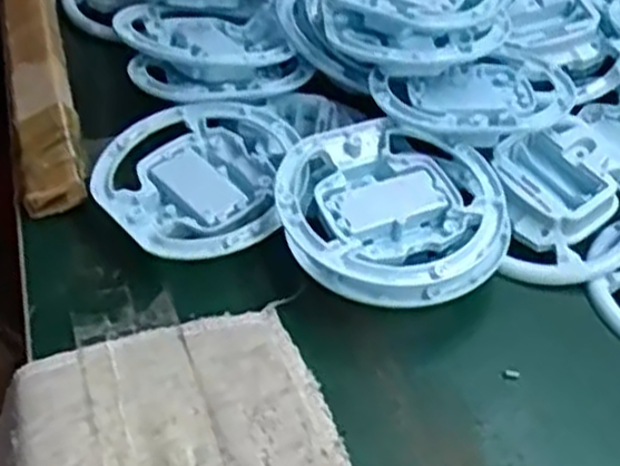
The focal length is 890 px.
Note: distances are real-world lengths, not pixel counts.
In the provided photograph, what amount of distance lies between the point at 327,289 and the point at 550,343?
0.344ft

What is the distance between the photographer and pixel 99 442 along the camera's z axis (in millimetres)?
351

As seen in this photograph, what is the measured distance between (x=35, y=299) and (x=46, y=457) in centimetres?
9.9

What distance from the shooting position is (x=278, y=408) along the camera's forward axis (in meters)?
0.364

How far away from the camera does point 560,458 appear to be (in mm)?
359

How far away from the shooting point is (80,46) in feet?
1.865

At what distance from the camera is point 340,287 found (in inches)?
15.91

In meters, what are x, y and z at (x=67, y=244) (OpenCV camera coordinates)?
(-0.123, 0.006, 0.453)

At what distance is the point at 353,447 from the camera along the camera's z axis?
1.166 ft

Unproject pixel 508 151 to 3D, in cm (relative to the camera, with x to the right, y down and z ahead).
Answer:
(10.3, -4.3, 46.0)

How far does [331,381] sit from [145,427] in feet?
0.261

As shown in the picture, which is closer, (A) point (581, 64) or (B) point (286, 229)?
(B) point (286, 229)

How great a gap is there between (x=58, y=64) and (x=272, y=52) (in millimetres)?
132

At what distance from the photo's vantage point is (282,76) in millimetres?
523

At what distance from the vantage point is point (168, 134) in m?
0.482

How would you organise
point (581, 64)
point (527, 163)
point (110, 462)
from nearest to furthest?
point (110, 462)
point (527, 163)
point (581, 64)

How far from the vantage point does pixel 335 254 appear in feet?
1.294

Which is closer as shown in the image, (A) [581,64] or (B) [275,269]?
(B) [275,269]

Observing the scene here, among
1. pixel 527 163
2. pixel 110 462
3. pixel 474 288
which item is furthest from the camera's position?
pixel 527 163

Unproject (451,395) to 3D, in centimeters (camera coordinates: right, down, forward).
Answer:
(6.1, 7.0, 38.0)

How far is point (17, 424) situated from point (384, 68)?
0.821 feet

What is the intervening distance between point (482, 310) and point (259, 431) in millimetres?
124

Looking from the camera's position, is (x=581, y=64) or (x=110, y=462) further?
(x=581, y=64)
